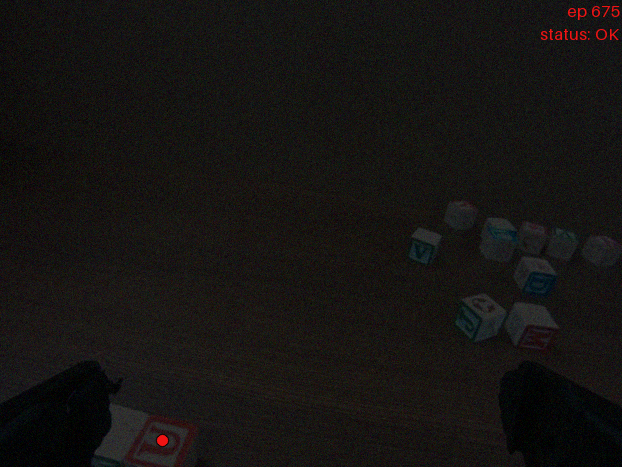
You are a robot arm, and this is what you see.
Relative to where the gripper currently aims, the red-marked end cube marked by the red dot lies 0.083 metres to the left and 0.132 metres down.
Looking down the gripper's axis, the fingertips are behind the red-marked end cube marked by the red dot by 0.087 metres.
